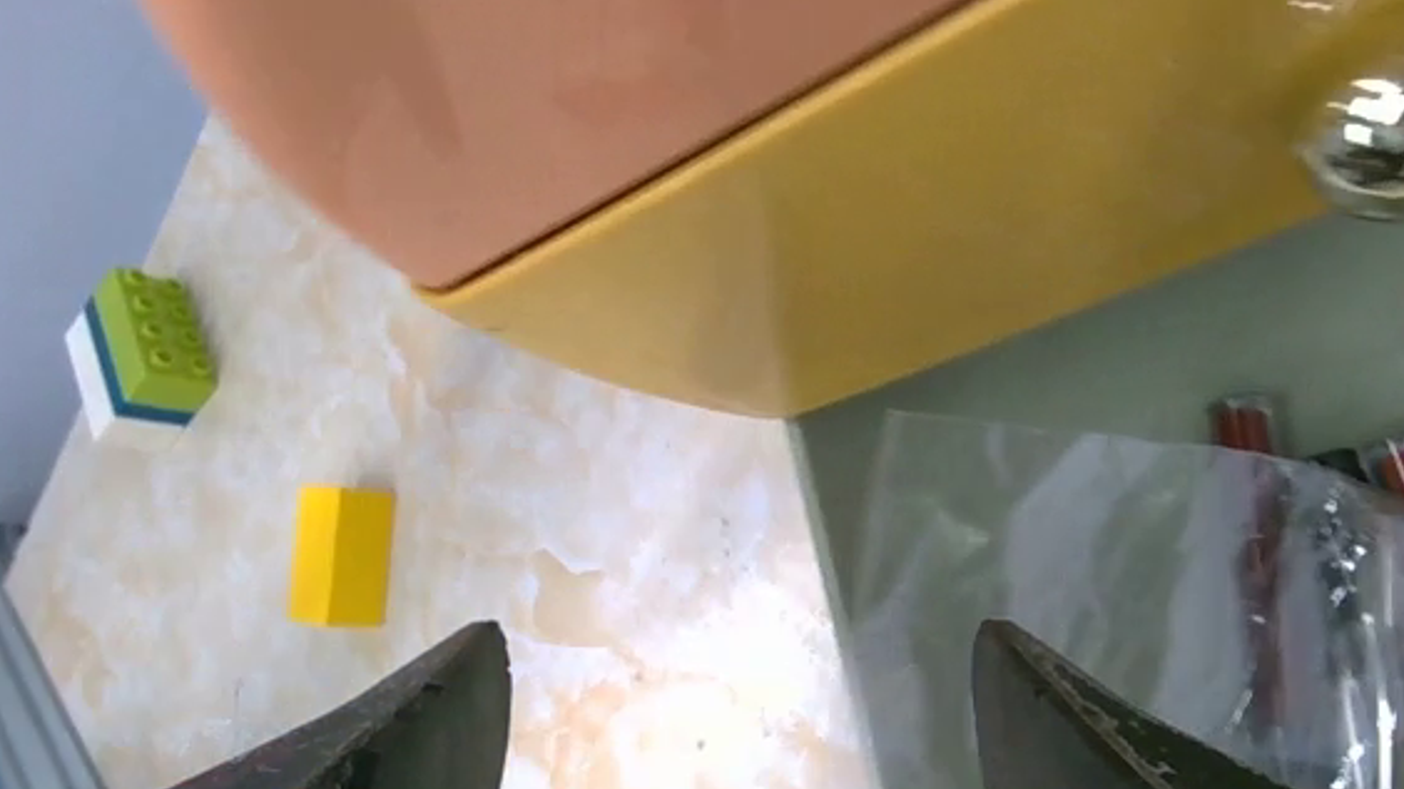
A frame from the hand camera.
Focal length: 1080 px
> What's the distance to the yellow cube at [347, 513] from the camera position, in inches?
15.1 in
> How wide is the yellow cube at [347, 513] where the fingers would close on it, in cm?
3.3 cm
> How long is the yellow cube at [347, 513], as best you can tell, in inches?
1.9 in
